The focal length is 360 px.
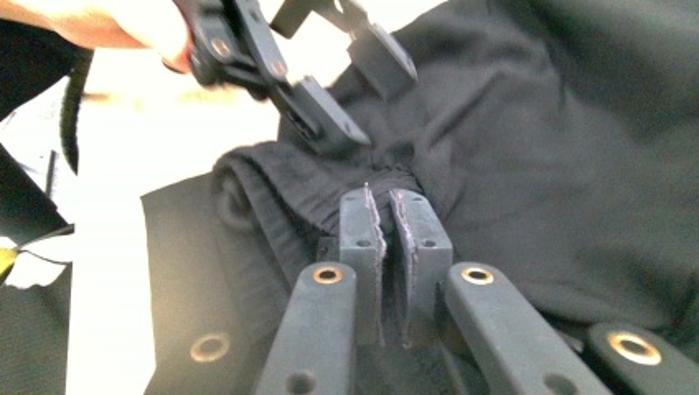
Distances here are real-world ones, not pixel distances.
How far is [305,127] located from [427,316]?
0.098 m

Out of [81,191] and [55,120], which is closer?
[81,191]

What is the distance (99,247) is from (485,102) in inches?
8.71

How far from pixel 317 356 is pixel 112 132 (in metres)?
0.255

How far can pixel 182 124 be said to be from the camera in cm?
23.8

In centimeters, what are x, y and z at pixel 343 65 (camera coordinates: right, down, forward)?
(-0.4, -9.2, 25.0)

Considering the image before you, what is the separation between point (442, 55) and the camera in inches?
8.02

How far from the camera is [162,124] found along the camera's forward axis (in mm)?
241

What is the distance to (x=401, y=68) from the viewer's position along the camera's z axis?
0.610ft

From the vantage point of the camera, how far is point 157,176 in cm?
21.3

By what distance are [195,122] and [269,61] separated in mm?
121

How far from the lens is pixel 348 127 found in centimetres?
15.1

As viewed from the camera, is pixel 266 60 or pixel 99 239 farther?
pixel 99 239

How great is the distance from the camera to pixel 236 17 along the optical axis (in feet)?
0.469

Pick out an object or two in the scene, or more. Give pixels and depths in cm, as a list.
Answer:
- ribbed waistband [272, 198]: 14.4 cm

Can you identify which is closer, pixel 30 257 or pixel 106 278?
pixel 106 278

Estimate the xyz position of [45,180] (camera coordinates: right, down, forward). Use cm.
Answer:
(-109.2, -6.1, 127.9)

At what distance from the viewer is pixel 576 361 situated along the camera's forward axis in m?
0.048
